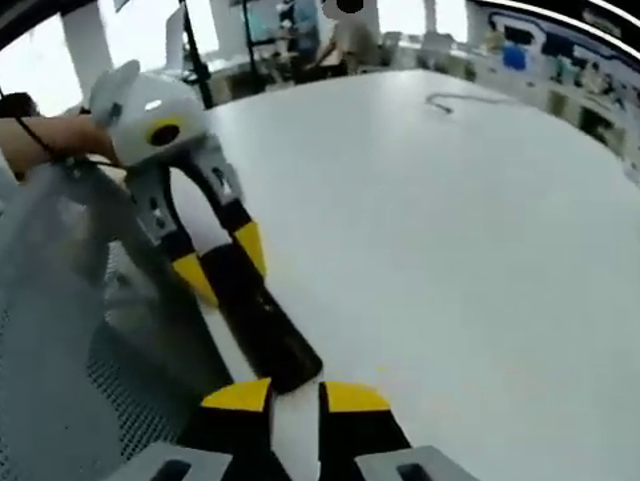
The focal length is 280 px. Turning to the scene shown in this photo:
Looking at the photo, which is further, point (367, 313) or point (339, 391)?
point (367, 313)

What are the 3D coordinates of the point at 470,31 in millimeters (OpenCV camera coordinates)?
(2150, -2828, 2646)

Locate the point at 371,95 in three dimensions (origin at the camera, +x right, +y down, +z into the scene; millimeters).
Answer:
(143, -377, 659)

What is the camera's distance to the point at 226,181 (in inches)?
8.87

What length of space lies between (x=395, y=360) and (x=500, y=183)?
12.10 inches

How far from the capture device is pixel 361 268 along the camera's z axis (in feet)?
0.805

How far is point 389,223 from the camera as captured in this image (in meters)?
0.287

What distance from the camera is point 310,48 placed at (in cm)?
197.1

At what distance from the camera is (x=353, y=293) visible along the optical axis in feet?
0.741

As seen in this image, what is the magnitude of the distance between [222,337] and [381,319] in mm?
121

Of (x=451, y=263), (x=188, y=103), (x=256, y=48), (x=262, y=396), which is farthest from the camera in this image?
(x=256, y=48)

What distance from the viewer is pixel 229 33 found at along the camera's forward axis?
2389mm

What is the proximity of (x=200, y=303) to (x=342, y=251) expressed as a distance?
0.136 metres

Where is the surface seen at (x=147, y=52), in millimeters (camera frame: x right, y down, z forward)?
(-1643, -1879, 1921)

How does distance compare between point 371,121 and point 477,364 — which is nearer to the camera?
point 477,364

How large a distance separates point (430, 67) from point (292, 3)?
53.68 inches

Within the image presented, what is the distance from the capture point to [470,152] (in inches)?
15.90

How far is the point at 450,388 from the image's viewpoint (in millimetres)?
160

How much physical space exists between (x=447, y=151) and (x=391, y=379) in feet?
1.212

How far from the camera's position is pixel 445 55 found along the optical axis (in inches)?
78.69

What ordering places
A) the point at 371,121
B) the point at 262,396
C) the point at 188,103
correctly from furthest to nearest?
1. the point at 371,121
2. the point at 188,103
3. the point at 262,396

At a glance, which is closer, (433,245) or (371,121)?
(433,245)

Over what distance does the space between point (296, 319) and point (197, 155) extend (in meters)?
0.155
